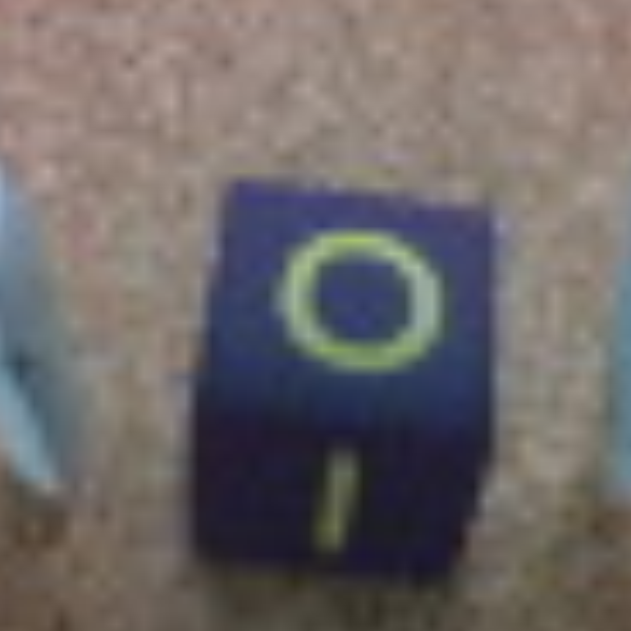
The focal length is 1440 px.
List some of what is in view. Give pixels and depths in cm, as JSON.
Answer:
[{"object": "purple block", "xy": [349, 390], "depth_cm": 16.1}]

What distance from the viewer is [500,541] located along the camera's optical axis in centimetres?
18.9

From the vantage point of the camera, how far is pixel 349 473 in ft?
0.54

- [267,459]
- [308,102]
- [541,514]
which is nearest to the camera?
[267,459]

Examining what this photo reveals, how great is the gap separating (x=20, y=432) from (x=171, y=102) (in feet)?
0.26

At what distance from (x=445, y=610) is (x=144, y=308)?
0.06 meters

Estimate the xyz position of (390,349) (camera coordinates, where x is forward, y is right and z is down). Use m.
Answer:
(0.164, 0.009, 0.004)

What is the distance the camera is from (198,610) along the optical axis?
0.18 meters

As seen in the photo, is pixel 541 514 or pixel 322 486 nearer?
pixel 322 486

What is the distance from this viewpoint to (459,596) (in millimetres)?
183

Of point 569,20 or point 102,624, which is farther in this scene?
point 569,20

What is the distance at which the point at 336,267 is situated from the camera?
17.2 centimetres

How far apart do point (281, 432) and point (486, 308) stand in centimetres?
2.9

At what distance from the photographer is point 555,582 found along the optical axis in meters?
0.18

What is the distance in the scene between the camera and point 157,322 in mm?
209

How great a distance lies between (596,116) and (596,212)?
0.02m

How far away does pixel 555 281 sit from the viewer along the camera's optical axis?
220 mm

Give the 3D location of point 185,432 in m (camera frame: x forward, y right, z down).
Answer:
(0.197, -0.018, 0.016)
